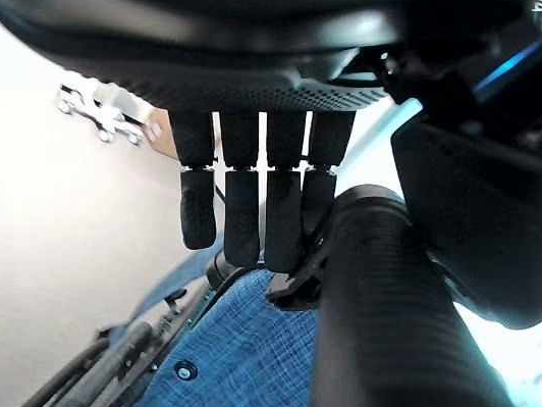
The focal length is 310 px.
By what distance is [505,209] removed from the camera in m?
0.052

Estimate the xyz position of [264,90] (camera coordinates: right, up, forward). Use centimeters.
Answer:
(-0.1, 2.4, 6.6)

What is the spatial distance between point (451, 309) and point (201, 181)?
3.86 inches

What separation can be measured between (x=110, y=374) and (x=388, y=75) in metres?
0.218

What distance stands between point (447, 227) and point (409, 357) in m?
0.033

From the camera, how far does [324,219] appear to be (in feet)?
0.371

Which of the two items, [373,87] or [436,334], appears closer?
[436,334]

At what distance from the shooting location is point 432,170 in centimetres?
6.2

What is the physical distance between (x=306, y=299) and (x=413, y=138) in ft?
0.208

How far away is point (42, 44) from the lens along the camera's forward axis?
5.3cm

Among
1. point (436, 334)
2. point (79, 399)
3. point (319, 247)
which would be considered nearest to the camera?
point (436, 334)

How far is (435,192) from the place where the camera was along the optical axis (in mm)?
63

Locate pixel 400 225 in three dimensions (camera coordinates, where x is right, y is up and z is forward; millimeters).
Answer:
(29, -5, 69)

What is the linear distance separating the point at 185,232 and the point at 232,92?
7.3 centimetres

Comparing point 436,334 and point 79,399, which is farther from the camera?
point 79,399

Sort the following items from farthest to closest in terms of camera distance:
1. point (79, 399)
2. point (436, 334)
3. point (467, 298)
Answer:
point (79, 399), point (467, 298), point (436, 334)

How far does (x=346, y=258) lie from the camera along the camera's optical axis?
0.061m

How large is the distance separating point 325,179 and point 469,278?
0.209 ft

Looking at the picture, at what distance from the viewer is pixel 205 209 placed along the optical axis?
0.413 feet

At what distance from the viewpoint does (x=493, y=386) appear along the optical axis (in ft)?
0.126

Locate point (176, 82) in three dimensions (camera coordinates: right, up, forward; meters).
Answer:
(-0.019, 0.024, 0.062)

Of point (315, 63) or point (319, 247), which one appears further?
point (319, 247)

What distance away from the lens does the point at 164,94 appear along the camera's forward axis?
6.9 centimetres
